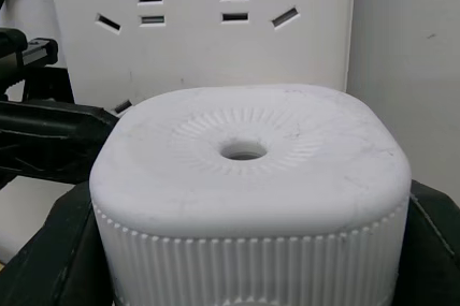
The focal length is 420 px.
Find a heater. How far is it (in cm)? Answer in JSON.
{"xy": [248, 237], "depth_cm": 6.1}
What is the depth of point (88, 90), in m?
0.136
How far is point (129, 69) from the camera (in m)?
0.128
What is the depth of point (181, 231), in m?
0.062
